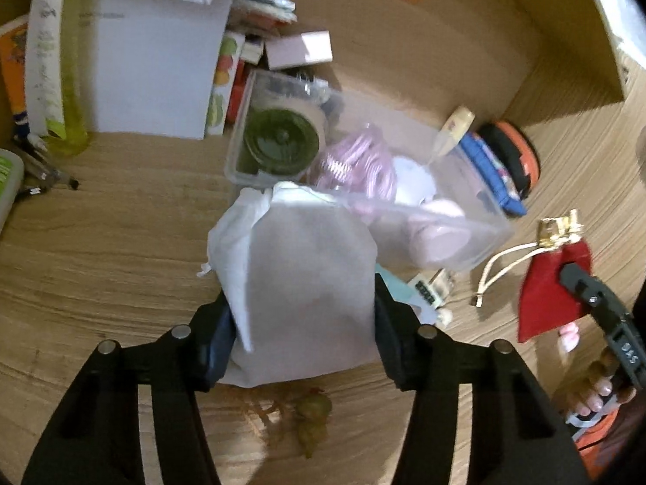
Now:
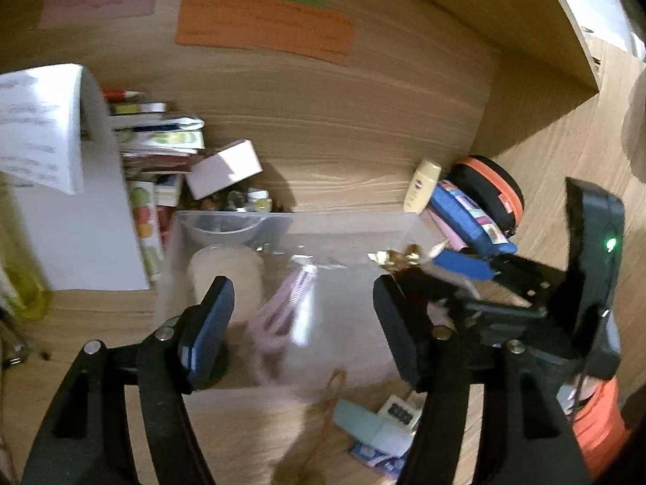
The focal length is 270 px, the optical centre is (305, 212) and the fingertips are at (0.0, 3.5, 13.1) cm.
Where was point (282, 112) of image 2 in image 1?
[353, 27]
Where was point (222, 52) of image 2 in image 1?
out of view
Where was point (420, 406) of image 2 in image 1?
[440, 295]
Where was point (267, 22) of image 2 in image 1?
out of view
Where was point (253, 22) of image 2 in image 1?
out of view
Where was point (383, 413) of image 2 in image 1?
[411, 286]
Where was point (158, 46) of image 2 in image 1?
out of view
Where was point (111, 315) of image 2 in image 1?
[158, 156]
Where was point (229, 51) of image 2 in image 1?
out of view
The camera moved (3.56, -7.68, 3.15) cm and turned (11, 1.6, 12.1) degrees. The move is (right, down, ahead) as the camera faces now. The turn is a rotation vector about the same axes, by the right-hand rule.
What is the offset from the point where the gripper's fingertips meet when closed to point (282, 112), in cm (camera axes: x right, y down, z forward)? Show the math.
In image 1: (353, 27)
Lens distortion: too large to triangulate
Estimated depth ≈ 30.7 cm
Right of the camera ≈ -2.7 cm
Down from the camera ≈ -11.9 cm
From the fingertips = (right, down, depth) - fingertips = (-2.7, -11.9, 30.7) - (0.0, 3.5, 13.1) = (-2.7, -15.4, 17.6) cm
Would the fingertips close on that exact spot? no
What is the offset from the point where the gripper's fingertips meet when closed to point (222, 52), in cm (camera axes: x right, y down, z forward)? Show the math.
In image 1: out of view, so can't triangulate
Estimated depth ≈ 24.0 cm
Right of the camera ≈ -8.8 cm
Down from the camera ≈ -16.9 cm
From the fingertips = (right, down, depth) - fingertips = (-8.8, -16.9, 24.0) - (0.0, 3.5, 13.1) = (-8.8, -20.4, 10.9) cm
Would the fingertips close on that exact spot? no
